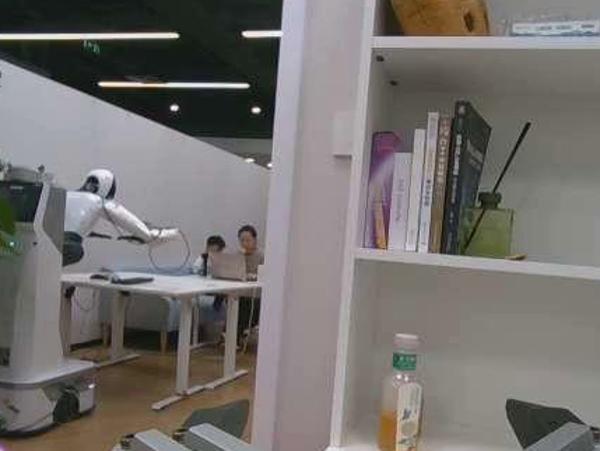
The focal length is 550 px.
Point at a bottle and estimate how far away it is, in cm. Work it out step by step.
Location: (402, 394)
Edge pixels: (384, 393), (421, 396)
Apparent size = sqrt((421 - 384)**2 + (396 - 393)**2) = 37 px
Actual size ~ 6.3 cm
Distance = focal length * actual size / apparent size = 550 * 6.3 / 37 = 93.6 cm
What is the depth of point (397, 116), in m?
1.11
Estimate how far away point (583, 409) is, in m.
1.06
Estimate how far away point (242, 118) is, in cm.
662.5
